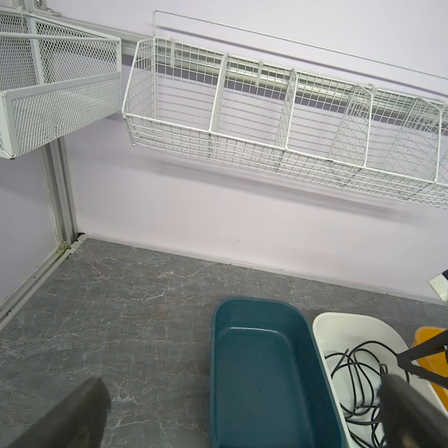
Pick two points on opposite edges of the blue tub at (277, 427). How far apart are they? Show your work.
True size ≈ 16.9 cm
Edges: (210, 392), (330, 389)
Apparent size = √((330 - 210)² + (392 - 389)²) = 120 px
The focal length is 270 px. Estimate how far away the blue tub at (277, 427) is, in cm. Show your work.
Depth = focal length · true size / apparent size = 270 · 16.9 / 120 = 38.0 cm
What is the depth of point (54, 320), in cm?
45.3
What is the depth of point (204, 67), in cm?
46.3
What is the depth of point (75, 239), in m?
0.665
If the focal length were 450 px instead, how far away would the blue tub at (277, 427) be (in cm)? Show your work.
Depth = focal length · true size / apparent size = 450 · 16.9 / 120 = 63.4 cm
